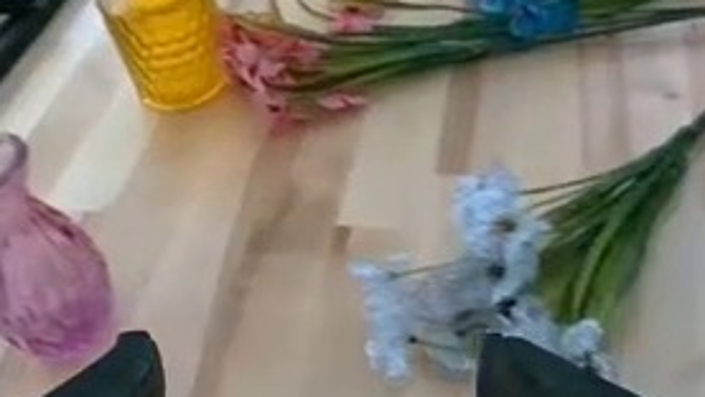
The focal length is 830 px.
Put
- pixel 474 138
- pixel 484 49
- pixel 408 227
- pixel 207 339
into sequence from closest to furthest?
pixel 207 339 < pixel 408 227 < pixel 474 138 < pixel 484 49

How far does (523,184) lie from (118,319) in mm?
217

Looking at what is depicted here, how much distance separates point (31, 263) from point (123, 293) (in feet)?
0.24

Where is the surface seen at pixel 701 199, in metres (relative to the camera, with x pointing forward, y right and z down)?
(0.420, 0.166, 0.001)

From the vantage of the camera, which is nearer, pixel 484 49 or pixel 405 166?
pixel 405 166

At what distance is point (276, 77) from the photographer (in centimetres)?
47.7

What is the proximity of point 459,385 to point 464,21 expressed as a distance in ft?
0.84

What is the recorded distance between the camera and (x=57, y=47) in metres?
0.60

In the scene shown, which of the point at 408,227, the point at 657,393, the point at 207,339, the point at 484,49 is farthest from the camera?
the point at 484,49

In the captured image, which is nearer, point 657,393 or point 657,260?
point 657,393

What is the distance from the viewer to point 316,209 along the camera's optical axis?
440mm

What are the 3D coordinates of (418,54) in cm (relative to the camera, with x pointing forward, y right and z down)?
(51.1, 3.8, -8.7)

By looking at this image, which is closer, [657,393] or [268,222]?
[657,393]

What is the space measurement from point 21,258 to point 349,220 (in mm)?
168

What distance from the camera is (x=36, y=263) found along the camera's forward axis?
1.134ft

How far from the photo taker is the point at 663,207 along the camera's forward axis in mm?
415

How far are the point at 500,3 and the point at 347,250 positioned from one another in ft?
0.66

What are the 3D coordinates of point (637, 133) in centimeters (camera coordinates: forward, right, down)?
(45.9, 14.8, -3.4)

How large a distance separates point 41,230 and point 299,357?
0.418ft

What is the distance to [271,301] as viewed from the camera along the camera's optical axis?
0.40m

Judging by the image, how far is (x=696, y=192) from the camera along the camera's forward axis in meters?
0.42

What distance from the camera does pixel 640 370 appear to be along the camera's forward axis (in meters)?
0.35

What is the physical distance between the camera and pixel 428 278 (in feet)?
1.21
